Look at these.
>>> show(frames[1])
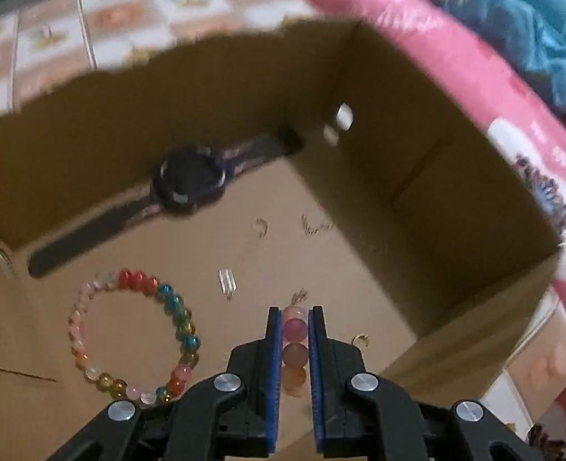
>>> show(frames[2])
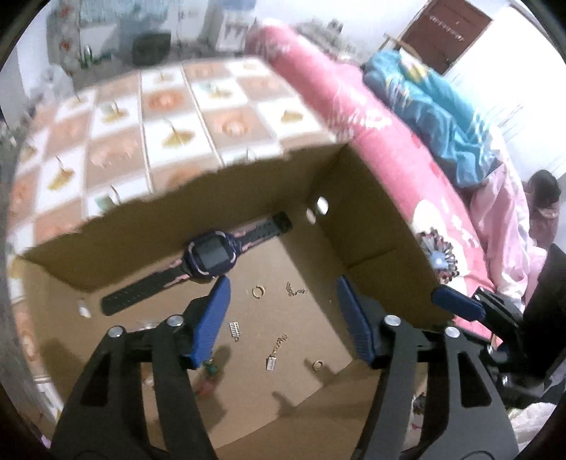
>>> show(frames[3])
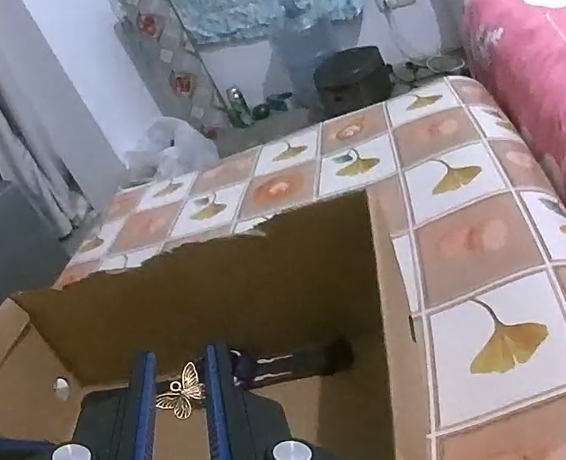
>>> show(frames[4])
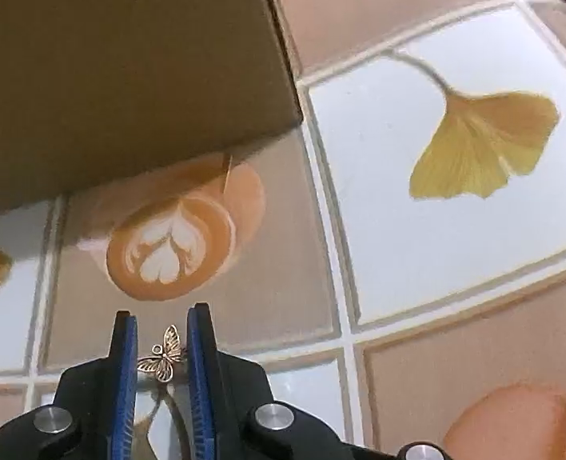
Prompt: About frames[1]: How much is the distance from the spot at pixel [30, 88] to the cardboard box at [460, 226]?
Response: 16.3 inches

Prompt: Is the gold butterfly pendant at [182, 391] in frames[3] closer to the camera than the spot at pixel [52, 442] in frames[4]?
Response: No

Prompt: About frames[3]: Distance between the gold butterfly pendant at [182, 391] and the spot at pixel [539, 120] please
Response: 17.4 inches

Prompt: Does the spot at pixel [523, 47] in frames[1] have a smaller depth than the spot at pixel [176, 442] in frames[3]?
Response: No

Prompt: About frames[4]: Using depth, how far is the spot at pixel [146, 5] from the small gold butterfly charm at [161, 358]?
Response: 3.8 inches

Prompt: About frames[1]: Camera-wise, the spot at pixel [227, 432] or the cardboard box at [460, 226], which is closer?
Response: The spot at pixel [227, 432]

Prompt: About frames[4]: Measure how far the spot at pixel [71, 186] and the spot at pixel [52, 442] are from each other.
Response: 4.9 inches

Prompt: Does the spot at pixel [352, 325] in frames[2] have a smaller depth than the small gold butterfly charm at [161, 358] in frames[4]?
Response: Yes

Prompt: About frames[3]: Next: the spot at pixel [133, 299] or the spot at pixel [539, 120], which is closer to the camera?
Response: The spot at pixel [133, 299]

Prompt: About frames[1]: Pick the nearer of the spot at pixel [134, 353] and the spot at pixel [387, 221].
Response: The spot at pixel [134, 353]

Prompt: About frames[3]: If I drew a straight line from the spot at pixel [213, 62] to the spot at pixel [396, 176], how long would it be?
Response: 72.6 inches

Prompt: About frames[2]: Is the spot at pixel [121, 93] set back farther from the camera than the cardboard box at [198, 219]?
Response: Yes

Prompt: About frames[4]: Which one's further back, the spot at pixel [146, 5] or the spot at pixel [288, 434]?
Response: The spot at pixel [146, 5]

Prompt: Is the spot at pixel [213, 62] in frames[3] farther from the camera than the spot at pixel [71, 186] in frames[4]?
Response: Yes

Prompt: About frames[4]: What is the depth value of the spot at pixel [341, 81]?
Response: 6.8 inches

